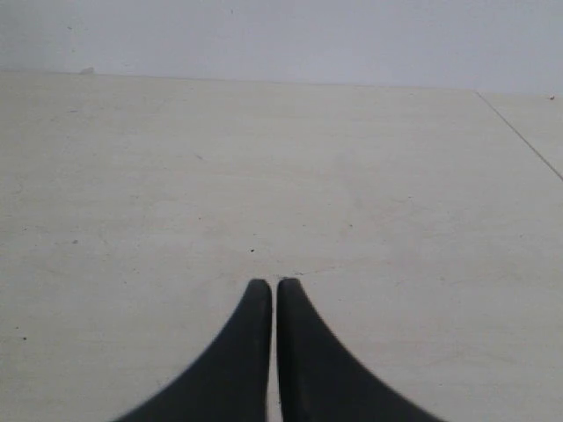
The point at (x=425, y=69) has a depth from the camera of 684 mm.
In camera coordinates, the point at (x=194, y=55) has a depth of 655 mm.
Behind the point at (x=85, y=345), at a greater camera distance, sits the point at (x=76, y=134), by 223 mm.
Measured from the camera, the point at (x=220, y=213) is 415 mm away.
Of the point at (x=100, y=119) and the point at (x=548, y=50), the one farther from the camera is the point at (x=548, y=50).
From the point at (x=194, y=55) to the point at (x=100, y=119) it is 182 mm.
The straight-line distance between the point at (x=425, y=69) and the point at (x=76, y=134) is 512 mm.
